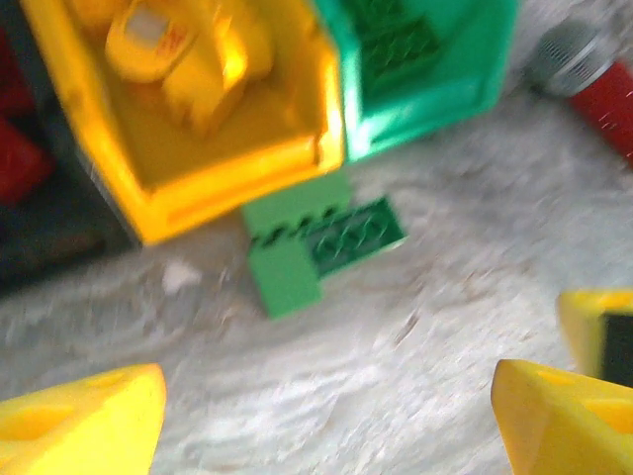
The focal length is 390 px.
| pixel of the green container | [435, 99] |
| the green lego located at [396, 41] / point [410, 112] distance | 6.8 cm |
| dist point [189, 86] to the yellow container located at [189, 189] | 6.3 cm |
